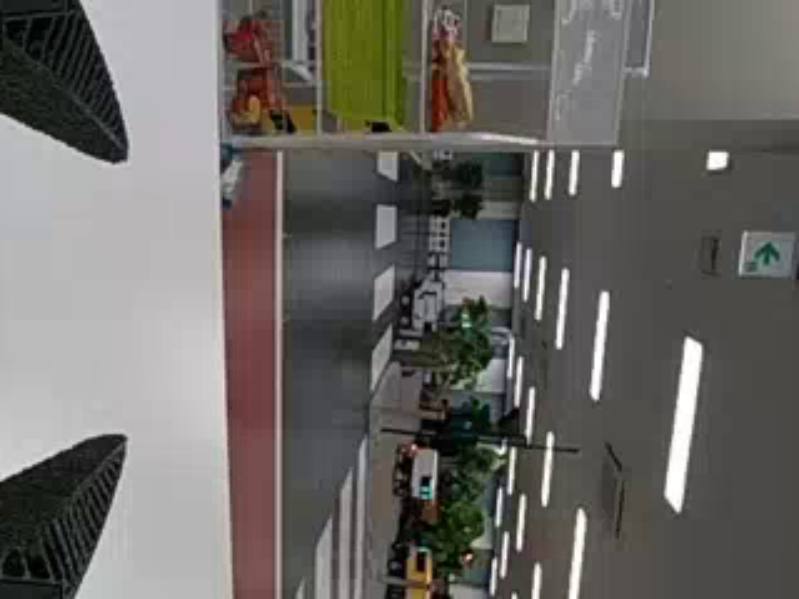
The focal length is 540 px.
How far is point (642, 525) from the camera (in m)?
4.519
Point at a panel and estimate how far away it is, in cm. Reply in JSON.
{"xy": [588, 76], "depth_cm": 150.4}
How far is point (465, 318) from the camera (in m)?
7.616
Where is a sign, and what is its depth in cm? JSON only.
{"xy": [767, 255], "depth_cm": 264.4}
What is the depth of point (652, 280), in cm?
463.8
